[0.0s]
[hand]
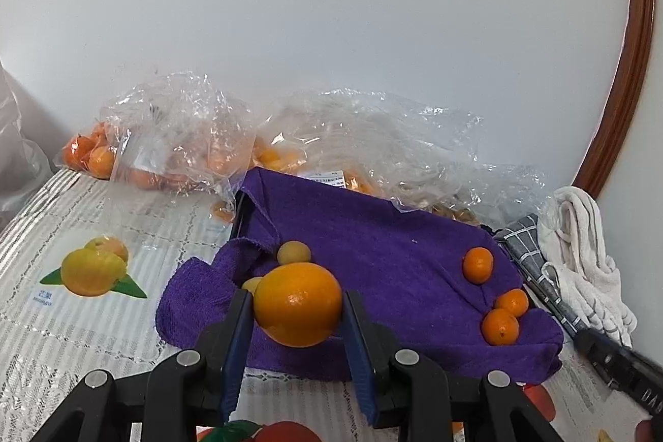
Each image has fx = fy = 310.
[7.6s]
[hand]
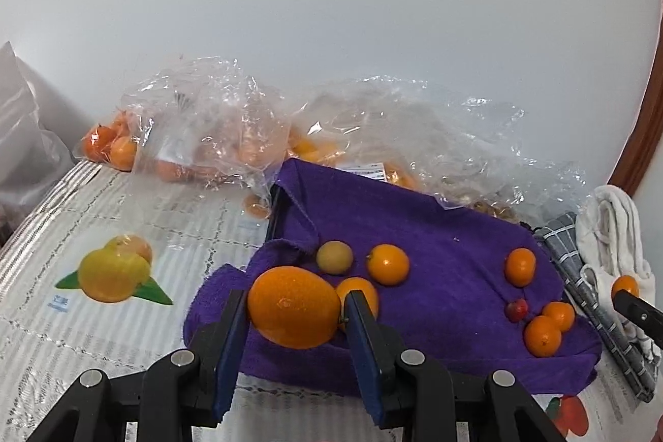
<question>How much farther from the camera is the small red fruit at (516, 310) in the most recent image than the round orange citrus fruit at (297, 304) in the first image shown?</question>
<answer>0.121 m</answer>
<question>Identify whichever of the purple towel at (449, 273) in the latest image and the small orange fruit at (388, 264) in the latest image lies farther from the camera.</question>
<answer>the purple towel</answer>
